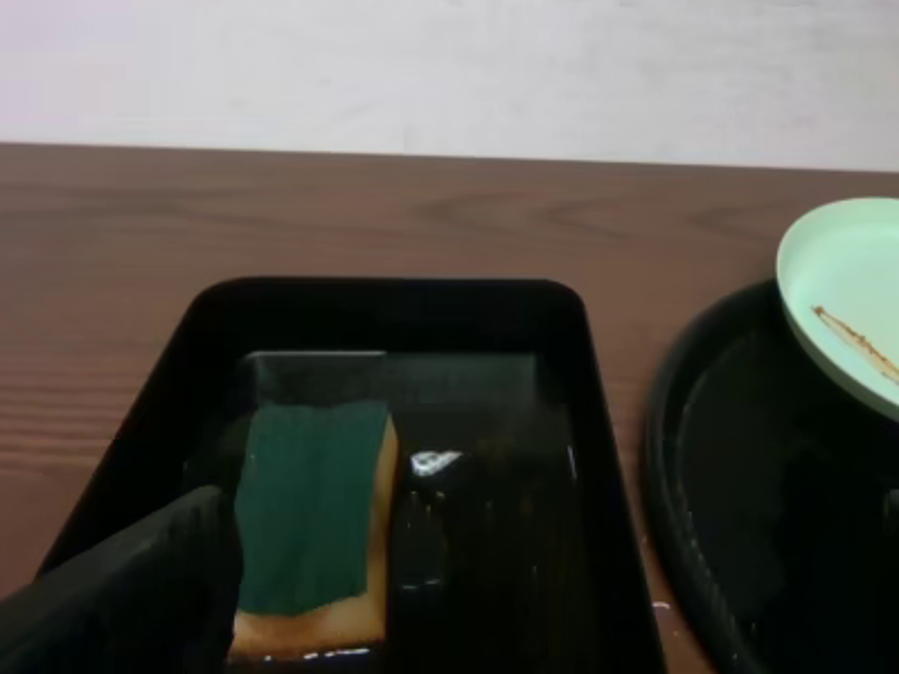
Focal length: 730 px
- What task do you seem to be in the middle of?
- I seem to be picking up or wetting a sponge in a tray, perhaps to clean a stained dish.
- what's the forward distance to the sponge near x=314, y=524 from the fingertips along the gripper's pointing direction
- Still 11.9 cm.
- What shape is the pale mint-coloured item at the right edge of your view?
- Round, like a shallow dish
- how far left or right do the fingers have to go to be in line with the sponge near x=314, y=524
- Just about 8.3 cm left.
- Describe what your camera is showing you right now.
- A sponge with a dark green top and a yellowish base sits in a wet black rectangular tray on a brown wood-grain table, with a dark gripper part at the lower left and a pale mint dish with a brown smear on a round black tray to the right.
